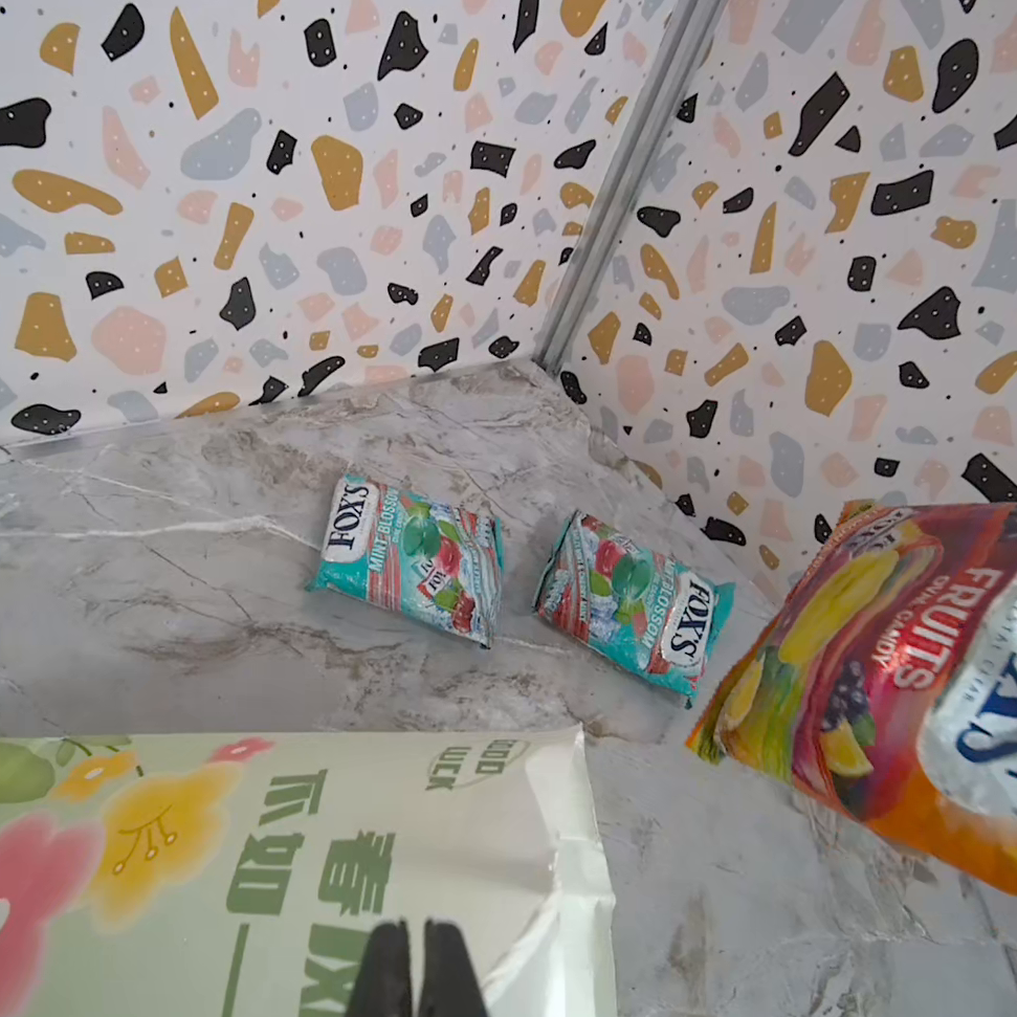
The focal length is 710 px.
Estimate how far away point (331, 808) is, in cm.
19.9
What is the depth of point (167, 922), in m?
0.181
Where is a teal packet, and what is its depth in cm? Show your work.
Pixel: (407, 551)
Edge pixels: (327, 529), (500, 586)
Size in the image = √((500 - 327)² + (586 - 529)²) = 182 px
Physical size ≈ 14.1 cm
Distance from the camera = focal length × physical size / size in the image = 710 × 14.1 / 182 = 55.0 cm
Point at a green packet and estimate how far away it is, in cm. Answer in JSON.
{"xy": [79, 992], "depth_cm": 17.5}
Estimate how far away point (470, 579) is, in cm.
54.4
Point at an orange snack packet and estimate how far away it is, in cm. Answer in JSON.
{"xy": [910, 695], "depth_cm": 21.3}
